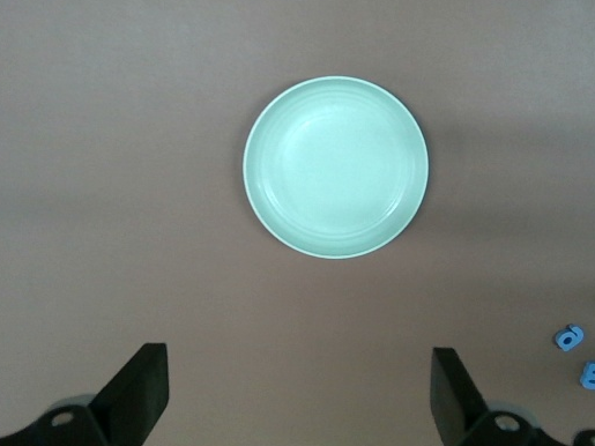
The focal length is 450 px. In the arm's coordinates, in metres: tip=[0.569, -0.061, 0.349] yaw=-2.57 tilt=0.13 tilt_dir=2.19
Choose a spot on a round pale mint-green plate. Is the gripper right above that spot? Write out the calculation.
Round pale mint-green plate: at (336, 161)
Going straight down, the gripper lands at: (316, 189)
Error right in the picture ~ 0.023 m
Error up in the picture ~ 0.032 m
Picture right, in the arm's axes = (cos(yaw), sin(yaw)) = (cos(-2.57), sin(-2.57)) = (-0.841, -0.541)
Picture up, in the arm's axes = (-sin(yaw), cos(yaw)) = (0.541, -0.841)
Move = error right * picture right + error up * picture up = 0.023 * (-0.841, -0.541) + 0.032 * (0.541, -0.841) = (-0.002, -0.039) m
Goal = tip + move = (0.569, -0.061) + (-0.002, -0.039) = (0.567, -0.100) m
Distance to move = sqrt((-0.002)**2 + (-0.039)**2) = 0.039 m
Lined up (within 0.02 m)? 0.039 >= 0.02, so no
